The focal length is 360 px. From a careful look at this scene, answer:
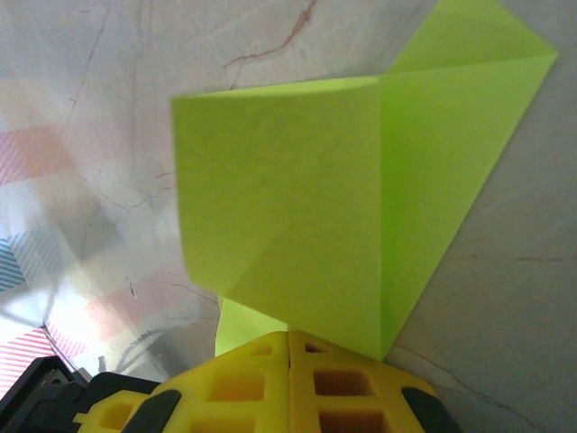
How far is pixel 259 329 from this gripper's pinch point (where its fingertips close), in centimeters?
1.1

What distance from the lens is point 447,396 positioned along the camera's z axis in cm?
6.5

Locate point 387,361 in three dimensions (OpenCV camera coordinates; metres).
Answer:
(0.021, 0.029, 0.072)

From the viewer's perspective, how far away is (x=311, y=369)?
0.070 metres

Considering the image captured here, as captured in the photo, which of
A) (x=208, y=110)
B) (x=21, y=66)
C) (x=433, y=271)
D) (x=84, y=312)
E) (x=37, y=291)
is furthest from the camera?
(x=37, y=291)

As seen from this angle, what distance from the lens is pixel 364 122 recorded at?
55mm

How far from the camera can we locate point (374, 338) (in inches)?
2.80

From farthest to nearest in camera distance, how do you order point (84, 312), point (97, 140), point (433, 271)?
point (84, 312)
point (97, 140)
point (433, 271)

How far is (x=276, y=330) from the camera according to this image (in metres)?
0.095

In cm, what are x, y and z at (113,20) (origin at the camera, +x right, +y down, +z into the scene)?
(-5.0, -5.8, 10.2)

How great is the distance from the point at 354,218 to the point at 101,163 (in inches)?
4.92

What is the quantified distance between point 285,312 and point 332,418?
0.096 feet

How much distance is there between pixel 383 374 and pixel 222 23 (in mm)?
77

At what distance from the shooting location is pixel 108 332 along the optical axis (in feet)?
0.824

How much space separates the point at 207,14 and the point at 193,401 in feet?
0.249

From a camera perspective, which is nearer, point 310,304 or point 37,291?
point 310,304

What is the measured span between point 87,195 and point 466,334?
17.6 centimetres

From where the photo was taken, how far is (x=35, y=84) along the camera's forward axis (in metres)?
0.175

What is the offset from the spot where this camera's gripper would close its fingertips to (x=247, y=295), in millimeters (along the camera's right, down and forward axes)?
(-11, -15, 0)

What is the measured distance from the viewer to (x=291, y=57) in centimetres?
6.3

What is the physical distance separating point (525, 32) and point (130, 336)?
0.752 ft

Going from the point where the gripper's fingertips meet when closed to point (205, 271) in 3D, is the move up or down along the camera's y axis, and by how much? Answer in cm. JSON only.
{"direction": "up", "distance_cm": 1.9}

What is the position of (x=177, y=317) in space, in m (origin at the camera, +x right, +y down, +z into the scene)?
(-0.044, 0.041, 0.146)

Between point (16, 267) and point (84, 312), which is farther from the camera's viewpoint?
point (16, 267)

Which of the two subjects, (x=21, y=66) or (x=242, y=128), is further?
(x=21, y=66)

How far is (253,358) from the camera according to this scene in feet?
0.246

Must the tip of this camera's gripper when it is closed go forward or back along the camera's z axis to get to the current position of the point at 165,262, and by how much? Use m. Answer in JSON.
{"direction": "forward", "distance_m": 0.043}
